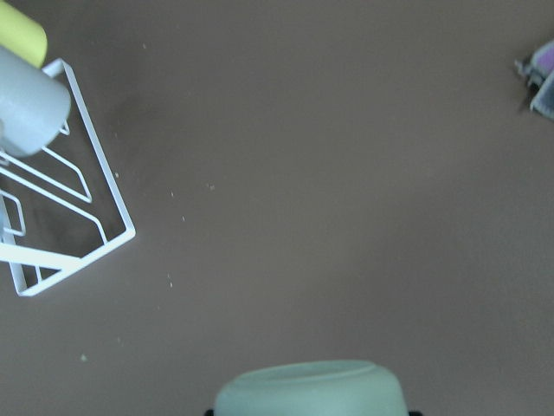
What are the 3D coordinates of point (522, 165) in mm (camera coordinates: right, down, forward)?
(216, -37, 354)

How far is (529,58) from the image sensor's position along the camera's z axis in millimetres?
380

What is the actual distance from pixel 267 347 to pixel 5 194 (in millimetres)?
348

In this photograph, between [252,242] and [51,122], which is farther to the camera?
[252,242]

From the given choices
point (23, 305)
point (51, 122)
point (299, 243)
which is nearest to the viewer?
point (51, 122)

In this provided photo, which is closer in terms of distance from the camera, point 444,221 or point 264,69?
point 444,221

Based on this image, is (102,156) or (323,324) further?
(102,156)

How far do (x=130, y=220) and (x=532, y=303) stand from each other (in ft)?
1.235

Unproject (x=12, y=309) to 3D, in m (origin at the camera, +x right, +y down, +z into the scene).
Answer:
(-0.278, 0.108, 0.418)

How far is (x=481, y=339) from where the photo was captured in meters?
0.322

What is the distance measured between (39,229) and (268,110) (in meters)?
0.284

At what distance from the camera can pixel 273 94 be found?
0.427 metres

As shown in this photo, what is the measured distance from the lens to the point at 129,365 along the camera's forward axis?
1.233 feet

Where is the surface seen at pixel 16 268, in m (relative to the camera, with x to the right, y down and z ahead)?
(-0.281, 0.066, 0.429)

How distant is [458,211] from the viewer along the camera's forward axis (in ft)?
1.161

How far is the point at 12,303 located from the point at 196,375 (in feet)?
0.725

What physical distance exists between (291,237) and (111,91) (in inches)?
11.17

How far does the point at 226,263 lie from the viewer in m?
0.385

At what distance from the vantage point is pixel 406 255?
0.353 metres

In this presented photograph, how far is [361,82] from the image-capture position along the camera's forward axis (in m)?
0.409

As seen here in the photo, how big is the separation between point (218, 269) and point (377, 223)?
0.156m

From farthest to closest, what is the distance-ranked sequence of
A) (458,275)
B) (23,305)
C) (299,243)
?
(23,305) → (299,243) → (458,275)

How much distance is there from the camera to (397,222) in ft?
1.189
